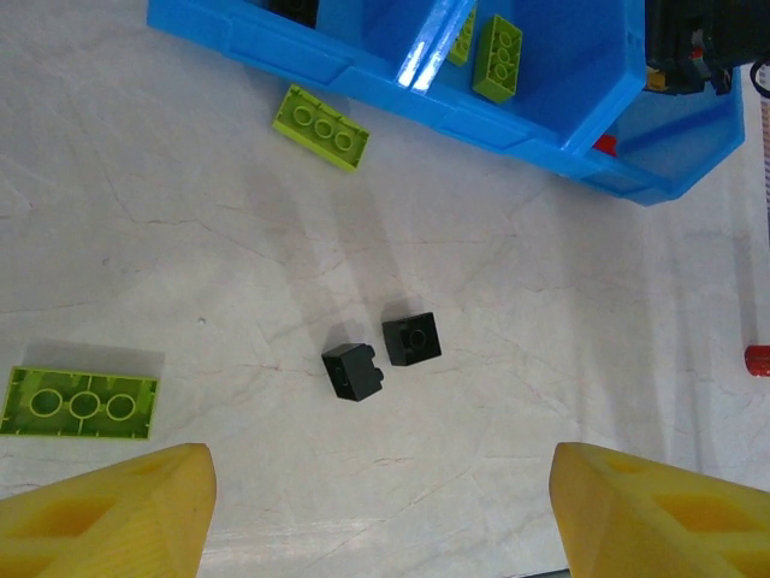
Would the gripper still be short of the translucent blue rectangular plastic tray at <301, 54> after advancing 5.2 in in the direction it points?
Yes
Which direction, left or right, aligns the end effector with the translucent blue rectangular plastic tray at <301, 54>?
For alignment with the translucent blue rectangular plastic tray at <301, 54>, the direction of travel is left.
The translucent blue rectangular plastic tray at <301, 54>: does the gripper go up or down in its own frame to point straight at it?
For pointing at the translucent blue rectangular plastic tray at <301, 54>, the required vertical shift in the tool frame is up.
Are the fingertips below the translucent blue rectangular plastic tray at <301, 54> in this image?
Yes.
